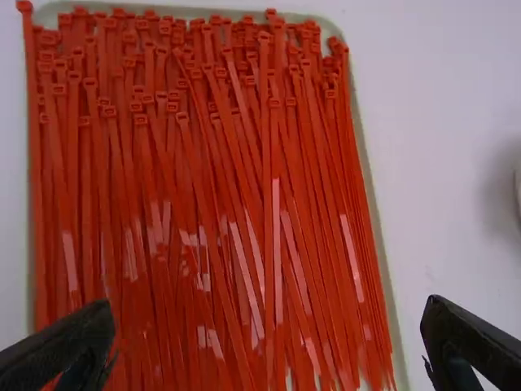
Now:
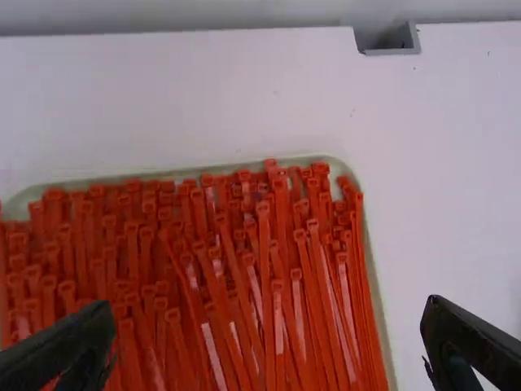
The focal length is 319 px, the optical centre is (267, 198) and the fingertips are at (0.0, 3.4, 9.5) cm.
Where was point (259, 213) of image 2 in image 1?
[261, 42]
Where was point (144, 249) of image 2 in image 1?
[159, 64]
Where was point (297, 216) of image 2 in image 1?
[292, 56]
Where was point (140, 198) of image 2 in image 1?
[157, 24]
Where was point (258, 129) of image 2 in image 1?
out of view
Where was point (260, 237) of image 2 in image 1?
[261, 64]
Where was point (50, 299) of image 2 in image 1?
[75, 89]
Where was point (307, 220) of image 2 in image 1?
[301, 60]
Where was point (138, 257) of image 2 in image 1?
[154, 69]
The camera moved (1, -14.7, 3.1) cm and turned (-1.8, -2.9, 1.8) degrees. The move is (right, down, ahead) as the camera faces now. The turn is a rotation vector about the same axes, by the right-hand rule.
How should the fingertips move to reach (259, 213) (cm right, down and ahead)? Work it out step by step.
Same point in image 1: (261, 42)
Lens distortion: small
Corrected for the turn = (261, 42) rotated by (1.8, 2.9, -1.8) degrees = (272, 29)
Shift in y = 29 - 213 = -184 px
Pixels from centre = 29 - 198 = -169 px
Depth = (focal length * move down - pixels from centre * move ahead) / shift = (319 * (-14.7) - (-169) * 3.1) / (-184) = (-4689.3 - (-523.9)) / (-184) = -4165.4 / (-184) = 22.6 cm
Right of the camera = (x - centre x) * depth / focal length = (259 - 267) * 22.6 / 319 = -0.6 cm
Down from the camera = (y - centre y) * depth / focal length = (213 - 198) * 22.6 / 319 = 1.1 cm
From the fingertips = (right, down, depth) - fingertips = (-0.6, 1.1, 22.6) - (0.0, 3.4, 9.5) = (-0.6, -2.3, 13.1) cm
Between the fingers? no
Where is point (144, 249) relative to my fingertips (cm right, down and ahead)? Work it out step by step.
Same point in image 1: (159, 64)
Lens distortion: small
Corrected for the turn = (159, 64) rotated by (1.8, 2.9, -1.8) degrees = (171, 58)
Shift in y = 58 - 249 = -191 px
Pixels from centre = 58 - 198 = -140 px
Depth = (focal length * move down - pixels from centre * move ahead) / shift = (319 * (-14.7) - (-140) * 3.1) / (-191) = (-4689.3 - (-434)) / (-191) = -4255.3 / (-191) = 22.3 cm
Right of the camera = (x - centre x) * depth / focal length = (144 - 267) * 22.3 / 319 = -8.6 cm
Down from the camera = (y - centre y) * depth / focal length = (249 - 198) * 22.3 / 319 = 3.6 cm
From the fingertips = (right, down, depth) - fingertips = (-8.6, 3.6, 22.3) - (0.0, 3.4, 9.5) = (-8.6, 0.2, 12.8) cm
Between the fingers? no
